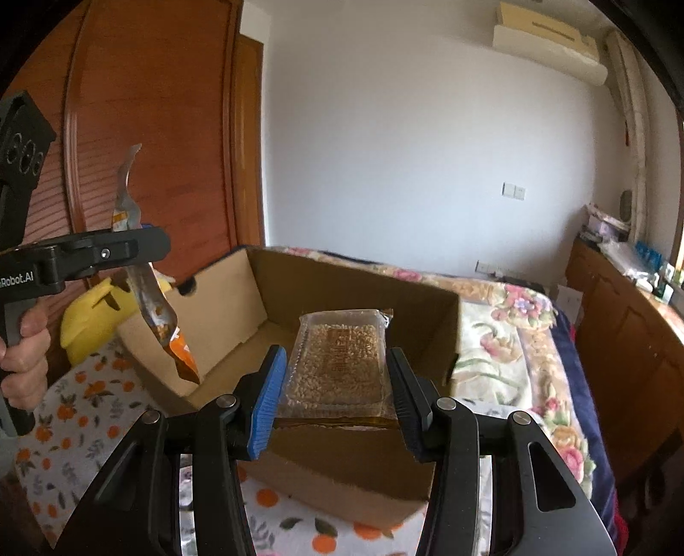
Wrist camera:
(1) Ranking the surface at column 344, row 194 and the surface at column 151, row 101 by distance from the camera, which comes out farther? Answer in a sentence.
Solution: Ranking the surface at column 344, row 194 and the surface at column 151, row 101 by depth, the farther comes out as the surface at column 344, row 194.
(2) quick q: the surface at column 512, row 132 farther from cam than the surface at column 441, row 368?
Solution: yes
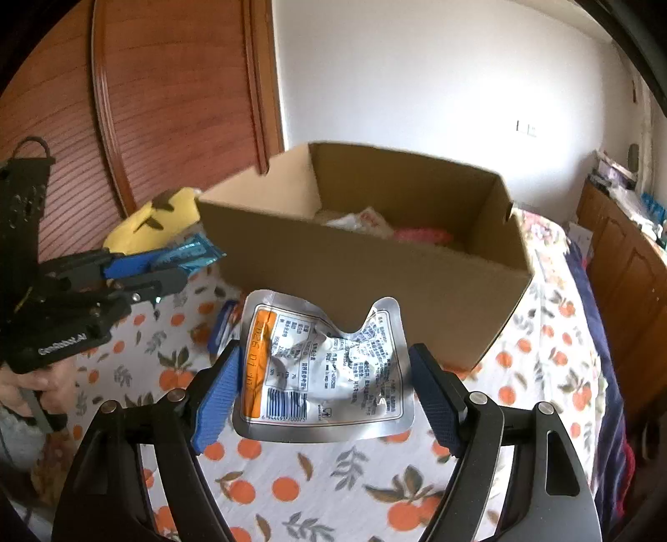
(3) Ranking the surface at column 222, row 162 and the surface at column 465, row 173 by distance from the camera, which comes out farther? Answer in a sentence.
Solution: Ranking the surface at column 222, row 162 and the surface at column 465, row 173 by depth, the farther comes out as the surface at column 222, row 162.
(4) quick q: the surface at column 247, row 474 farther from cam than the surface at column 166, row 389?
Solution: no
